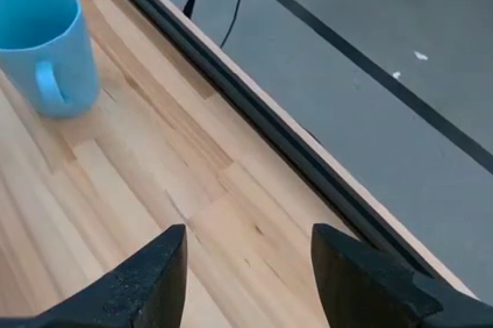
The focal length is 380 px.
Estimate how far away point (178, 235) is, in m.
0.097
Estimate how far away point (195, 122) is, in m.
0.383
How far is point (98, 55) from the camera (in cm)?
42.3
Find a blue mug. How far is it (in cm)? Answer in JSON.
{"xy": [30, 33], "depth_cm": 36.1}
